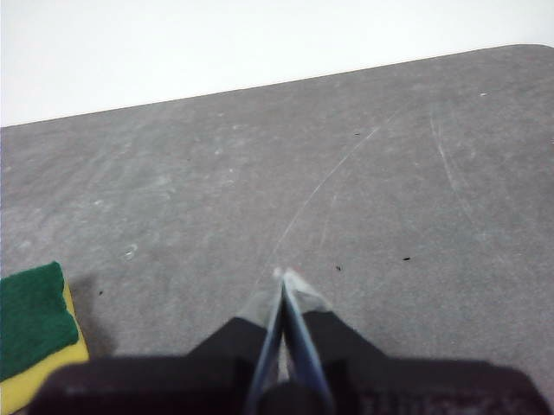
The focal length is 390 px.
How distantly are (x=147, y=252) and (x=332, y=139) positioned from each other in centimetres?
27.0

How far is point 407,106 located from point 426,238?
0.969ft

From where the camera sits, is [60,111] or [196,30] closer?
[196,30]

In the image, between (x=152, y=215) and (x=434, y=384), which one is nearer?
(x=434, y=384)

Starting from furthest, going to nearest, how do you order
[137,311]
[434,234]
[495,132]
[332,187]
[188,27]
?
[188,27] > [495,132] > [332,187] > [434,234] > [137,311]

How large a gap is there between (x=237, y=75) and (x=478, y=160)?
49.1 cm

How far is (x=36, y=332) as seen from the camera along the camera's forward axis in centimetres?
25.3

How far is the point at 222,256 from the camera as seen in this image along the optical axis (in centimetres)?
34.1

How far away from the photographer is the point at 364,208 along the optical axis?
1.203 ft

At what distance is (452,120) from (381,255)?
271mm

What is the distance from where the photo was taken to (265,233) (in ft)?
1.178

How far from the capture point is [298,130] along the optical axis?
0.547m

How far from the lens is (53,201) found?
0.480 m

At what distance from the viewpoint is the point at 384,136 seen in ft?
1.602

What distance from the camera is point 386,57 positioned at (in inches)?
28.75

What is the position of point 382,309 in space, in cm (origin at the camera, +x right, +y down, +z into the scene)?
(6.7, 7.1, 26.7)

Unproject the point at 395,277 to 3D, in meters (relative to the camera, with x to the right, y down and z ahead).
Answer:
(0.082, 0.053, 0.289)

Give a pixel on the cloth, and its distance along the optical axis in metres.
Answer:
[35,328], 0.256 metres
